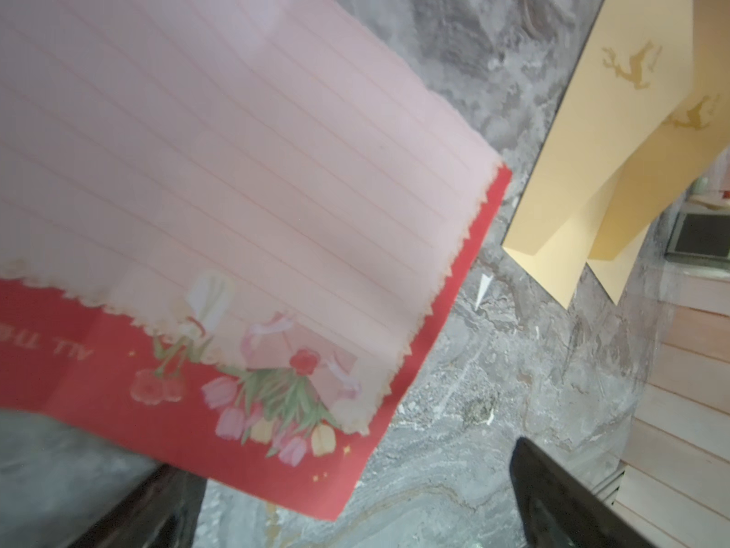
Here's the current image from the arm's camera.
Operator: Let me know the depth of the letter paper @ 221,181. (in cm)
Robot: Approximately 8.1cm
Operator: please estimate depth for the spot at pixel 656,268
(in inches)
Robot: Approximately 14.2in
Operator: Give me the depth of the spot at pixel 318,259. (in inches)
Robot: Approximately 4.0in
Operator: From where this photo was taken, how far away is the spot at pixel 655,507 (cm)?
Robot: Approximately 51.2cm
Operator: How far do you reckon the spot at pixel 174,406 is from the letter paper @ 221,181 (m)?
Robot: Approximately 0.060m
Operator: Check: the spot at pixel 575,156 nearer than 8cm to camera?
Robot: No
